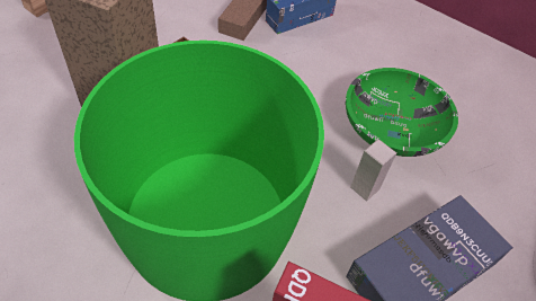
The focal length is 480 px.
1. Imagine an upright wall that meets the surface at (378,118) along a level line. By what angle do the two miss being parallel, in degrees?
90 degrees.
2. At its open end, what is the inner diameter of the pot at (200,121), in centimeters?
14.3 centimetres.
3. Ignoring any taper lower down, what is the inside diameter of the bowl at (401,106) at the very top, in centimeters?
9.0 centimetres.
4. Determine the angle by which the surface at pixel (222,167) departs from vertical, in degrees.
90 degrees.
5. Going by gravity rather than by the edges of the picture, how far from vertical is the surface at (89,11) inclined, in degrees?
0 degrees.
